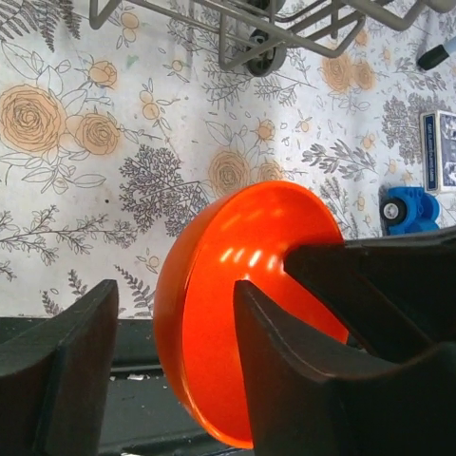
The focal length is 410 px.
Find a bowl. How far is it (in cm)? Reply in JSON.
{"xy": [272, 218], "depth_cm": 20.0}
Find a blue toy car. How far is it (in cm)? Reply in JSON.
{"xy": [408, 204], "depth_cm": 38.5}
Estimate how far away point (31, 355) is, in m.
0.077
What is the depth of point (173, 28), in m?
0.289
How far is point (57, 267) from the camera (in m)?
0.241
